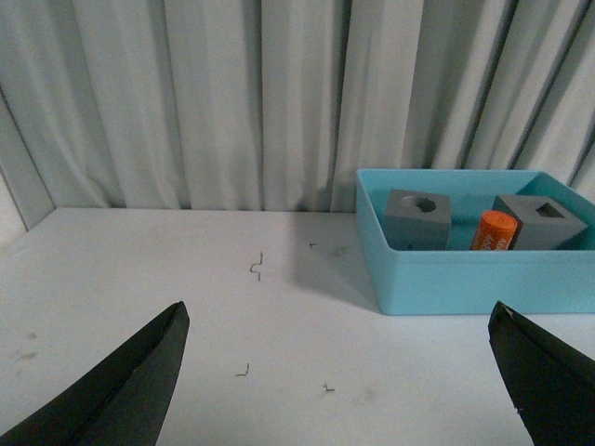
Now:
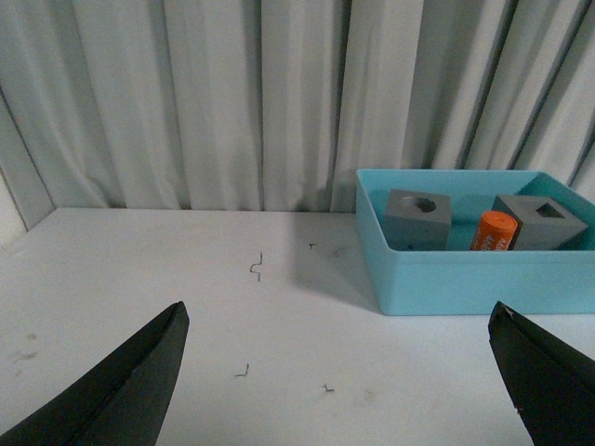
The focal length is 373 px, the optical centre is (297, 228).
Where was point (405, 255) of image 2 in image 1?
[406, 255]
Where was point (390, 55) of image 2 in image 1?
[390, 55]
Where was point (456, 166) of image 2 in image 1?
[457, 166]
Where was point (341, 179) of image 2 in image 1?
[341, 179]
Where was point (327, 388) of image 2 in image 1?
[328, 388]
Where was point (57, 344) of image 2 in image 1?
[56, 343]
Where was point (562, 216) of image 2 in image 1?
[563, 216]
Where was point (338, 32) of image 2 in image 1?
[339, 32]
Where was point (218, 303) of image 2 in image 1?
[218, 303]
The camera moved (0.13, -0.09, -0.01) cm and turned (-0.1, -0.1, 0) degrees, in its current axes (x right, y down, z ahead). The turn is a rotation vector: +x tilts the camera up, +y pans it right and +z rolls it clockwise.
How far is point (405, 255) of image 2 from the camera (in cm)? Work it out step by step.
In image 1: (406, 255)
Lens distortion: small
Without the rotation = (406, 255) rotated by (0.1, 0.1, 0) degrees = (407, 254)
Disparity in x = 407 − 405 = 2 px, too small to triangulate
Estimated depth ≈ 39.9 cm
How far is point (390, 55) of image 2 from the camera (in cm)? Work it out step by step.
In image 1: (390, 55)
Lens distortion: small
Without the rotation = (390, 55) rotated by (0.1, 0.1, 0) degrees = (391, 54)
Disparity in x = 391 − 390 = 1 px, too small to triangulate
Estimated depth ≈ 51.6 cm
